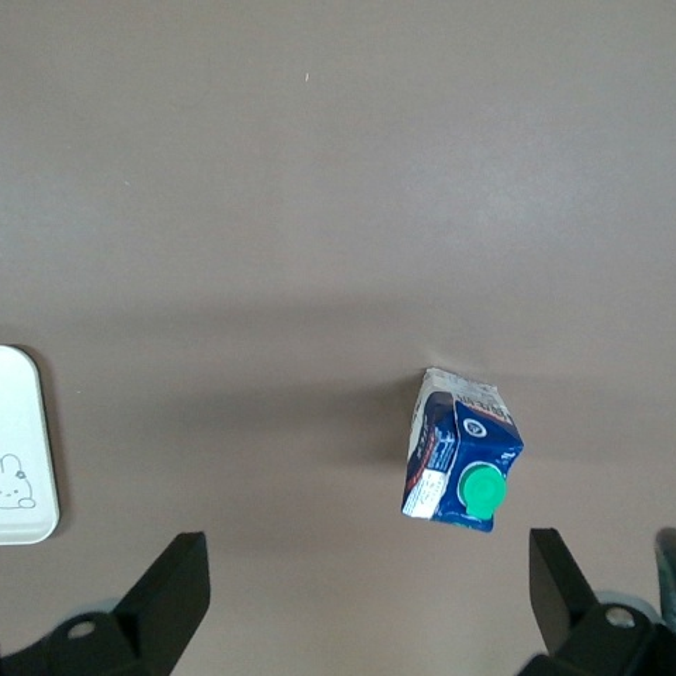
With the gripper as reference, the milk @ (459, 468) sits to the right.
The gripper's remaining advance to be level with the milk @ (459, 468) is 21 cm.
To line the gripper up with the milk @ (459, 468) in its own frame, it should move 5 cm right and 5 cm down.
